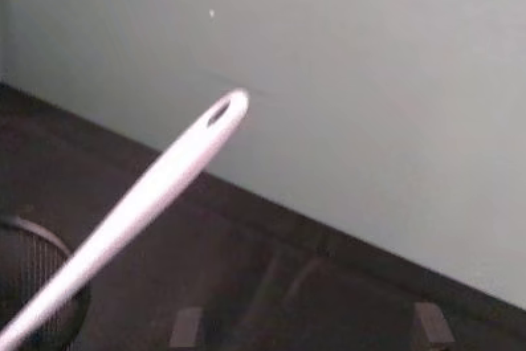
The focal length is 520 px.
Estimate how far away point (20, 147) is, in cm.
42.0
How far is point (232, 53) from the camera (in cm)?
74.8
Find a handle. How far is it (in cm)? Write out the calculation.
Pixel: (200, 142)
Edges: (107, 214), (131, 239)
Size in the image = sqrt((131 - 107)^2 + (239 - 214)^2) = 35 px
Actual size: about 1.0 cm
Depth = focal length * actual size / size in the image = 520 * 1.0 / 35 = 14.9 cm
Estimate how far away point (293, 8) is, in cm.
68.9
